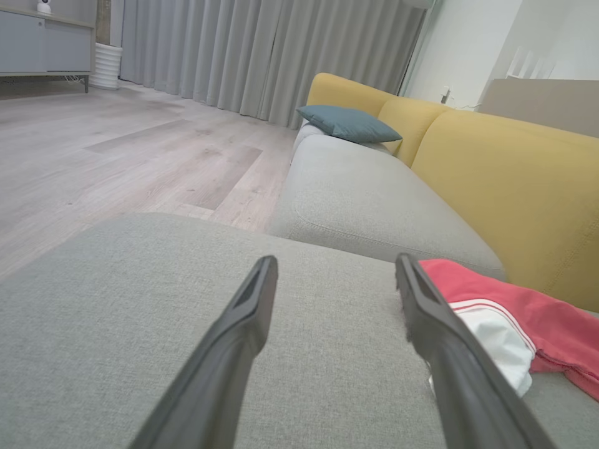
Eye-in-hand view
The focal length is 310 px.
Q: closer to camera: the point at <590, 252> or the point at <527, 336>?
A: The point at <527, 336>
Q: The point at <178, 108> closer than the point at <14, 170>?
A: No
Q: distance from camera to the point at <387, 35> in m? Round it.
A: ~3.2 metres
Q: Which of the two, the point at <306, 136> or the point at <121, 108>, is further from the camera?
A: The point at <121, 108>
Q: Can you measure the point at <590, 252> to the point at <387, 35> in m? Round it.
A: ~3.4 metres
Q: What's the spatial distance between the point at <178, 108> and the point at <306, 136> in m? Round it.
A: ~1.8 metres
